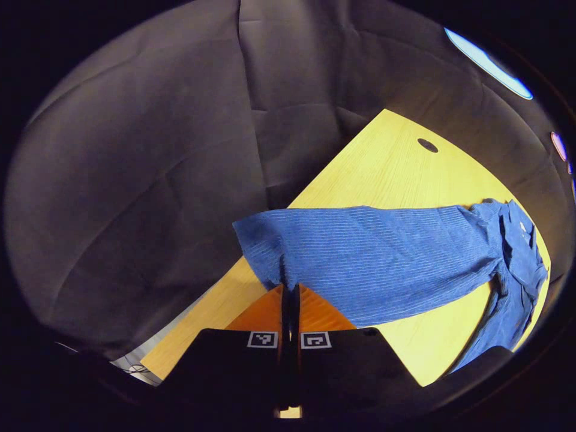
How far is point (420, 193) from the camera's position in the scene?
9.52 inches

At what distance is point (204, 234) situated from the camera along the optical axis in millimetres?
608

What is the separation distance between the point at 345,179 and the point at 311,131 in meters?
0.44

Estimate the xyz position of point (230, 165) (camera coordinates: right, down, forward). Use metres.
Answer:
(-0.168, -0.169, 0.528)

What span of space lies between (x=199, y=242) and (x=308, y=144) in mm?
545

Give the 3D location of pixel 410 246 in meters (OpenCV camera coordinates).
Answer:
(0.139, 0.039, 0.184)

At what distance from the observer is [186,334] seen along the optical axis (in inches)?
4.96

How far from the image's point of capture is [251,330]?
0.08m

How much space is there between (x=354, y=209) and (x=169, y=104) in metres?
0.43

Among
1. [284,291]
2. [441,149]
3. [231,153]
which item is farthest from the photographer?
[231,153]

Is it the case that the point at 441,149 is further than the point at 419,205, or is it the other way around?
the point at 441,149

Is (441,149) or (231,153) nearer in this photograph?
(441,149)

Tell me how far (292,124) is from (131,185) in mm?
500

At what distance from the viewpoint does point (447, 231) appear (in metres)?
0.20

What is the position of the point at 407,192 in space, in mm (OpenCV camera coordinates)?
(175, -40, 240)

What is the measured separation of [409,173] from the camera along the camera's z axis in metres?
0.27

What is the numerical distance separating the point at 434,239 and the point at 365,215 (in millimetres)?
105

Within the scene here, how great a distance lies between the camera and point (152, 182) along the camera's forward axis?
1.218 ft

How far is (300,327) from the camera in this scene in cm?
8.4

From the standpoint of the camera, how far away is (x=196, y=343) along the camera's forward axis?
0.06m

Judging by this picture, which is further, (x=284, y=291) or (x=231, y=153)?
(x=231, y=153)

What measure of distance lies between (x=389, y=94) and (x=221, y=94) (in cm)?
44.6

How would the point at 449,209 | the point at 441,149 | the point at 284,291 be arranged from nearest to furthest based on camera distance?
the point at 284,291
the point at 449,209
the point at 441,149
